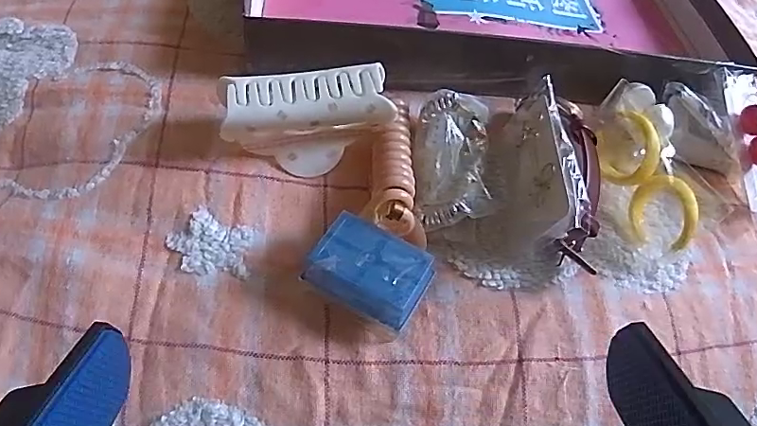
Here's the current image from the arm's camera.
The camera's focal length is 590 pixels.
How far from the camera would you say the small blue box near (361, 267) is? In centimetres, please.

21.2

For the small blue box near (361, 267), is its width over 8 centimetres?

nope

